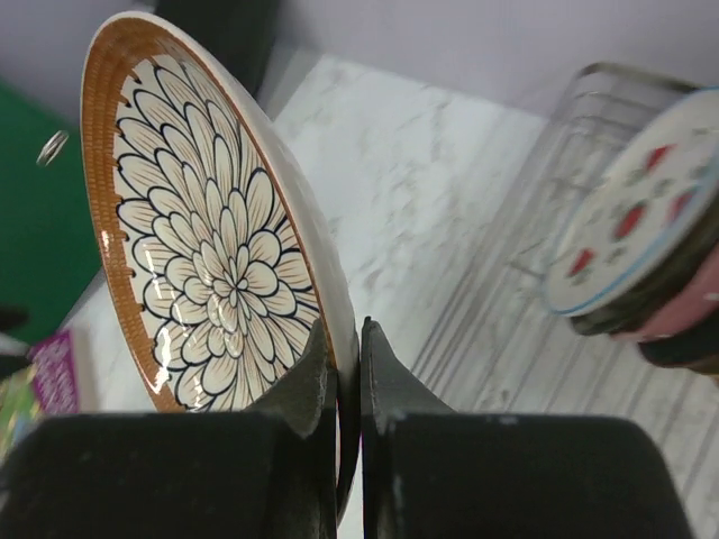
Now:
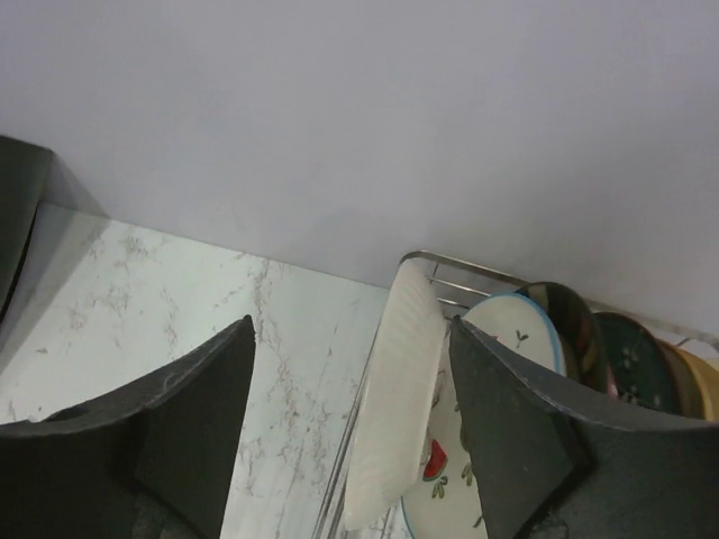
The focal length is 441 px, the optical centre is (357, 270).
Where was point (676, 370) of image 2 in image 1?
out of view
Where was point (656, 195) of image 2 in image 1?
out of view
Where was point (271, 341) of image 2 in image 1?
[443, 159]
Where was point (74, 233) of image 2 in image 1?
[294, 66]
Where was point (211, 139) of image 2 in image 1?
out of view
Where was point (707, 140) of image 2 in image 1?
out of view
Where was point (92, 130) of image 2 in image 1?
out of view
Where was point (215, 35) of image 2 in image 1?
out of view
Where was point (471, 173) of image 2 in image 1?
out of view
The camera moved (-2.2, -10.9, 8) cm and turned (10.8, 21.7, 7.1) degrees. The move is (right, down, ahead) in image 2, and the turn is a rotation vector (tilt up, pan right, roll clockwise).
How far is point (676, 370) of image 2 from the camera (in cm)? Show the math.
Same point in image 1: out of view, so can't triangulate
Estimated depth ≈ 26.5 cm
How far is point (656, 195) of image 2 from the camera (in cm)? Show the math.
Same point in image 1: out of view, so can't triangulate
Estimated depth ≈ 28.8 cm
